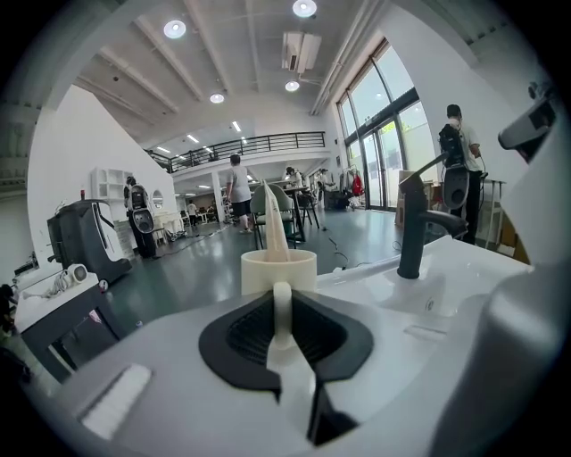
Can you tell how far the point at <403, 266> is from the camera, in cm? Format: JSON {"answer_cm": 18.8}
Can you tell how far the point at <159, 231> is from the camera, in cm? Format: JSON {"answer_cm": 275.1}
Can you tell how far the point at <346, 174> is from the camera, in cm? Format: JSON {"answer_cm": 416.6}
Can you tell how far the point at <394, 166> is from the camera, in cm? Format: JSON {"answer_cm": 270.9}
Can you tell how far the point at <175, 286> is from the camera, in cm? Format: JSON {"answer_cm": 100.9}
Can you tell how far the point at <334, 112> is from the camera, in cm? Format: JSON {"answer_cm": 445.5}
